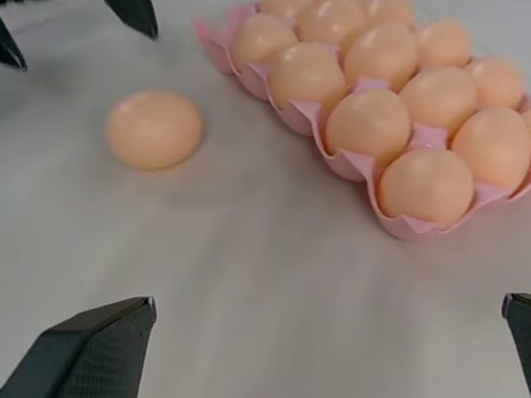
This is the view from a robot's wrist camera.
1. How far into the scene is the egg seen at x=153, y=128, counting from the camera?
25.2 cm
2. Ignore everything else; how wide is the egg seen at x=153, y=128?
4.8 cm
